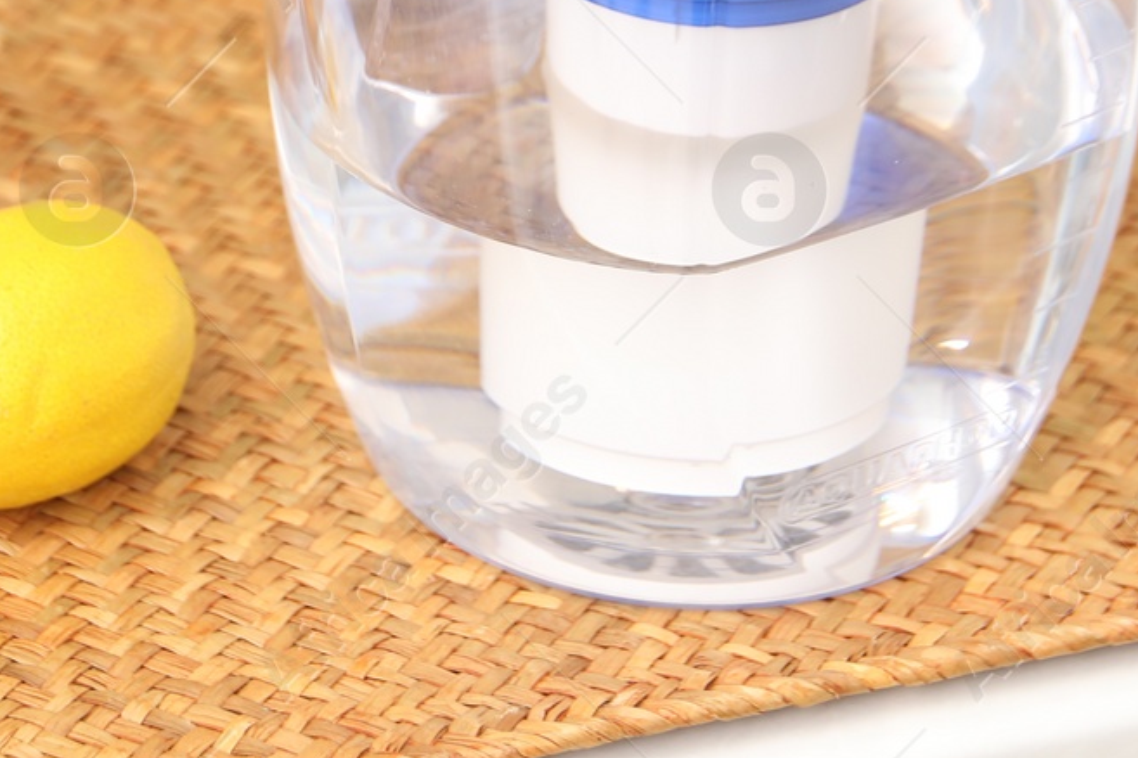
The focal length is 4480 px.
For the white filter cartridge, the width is 3.0 inches.
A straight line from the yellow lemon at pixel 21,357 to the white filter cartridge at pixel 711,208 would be 5.1 inches long.
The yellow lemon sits 32.2 inches from the camera.
